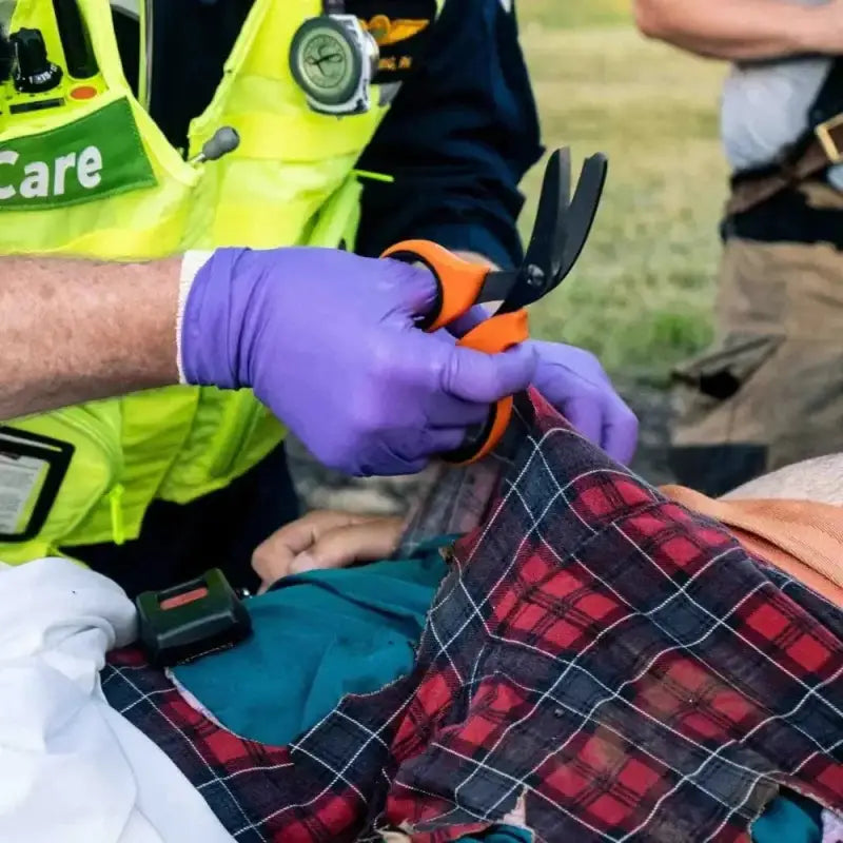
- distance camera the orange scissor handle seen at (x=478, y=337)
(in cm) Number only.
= 82.3
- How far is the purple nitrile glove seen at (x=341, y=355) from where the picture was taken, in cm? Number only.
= 81.3
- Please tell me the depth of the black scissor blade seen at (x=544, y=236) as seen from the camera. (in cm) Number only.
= 78.2
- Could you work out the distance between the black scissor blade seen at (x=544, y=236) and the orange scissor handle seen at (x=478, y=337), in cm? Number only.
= 6.7
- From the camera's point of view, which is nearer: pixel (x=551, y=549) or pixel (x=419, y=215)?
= pixel (x=551, y=549)
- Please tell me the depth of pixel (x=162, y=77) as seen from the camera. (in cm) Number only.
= 96.0
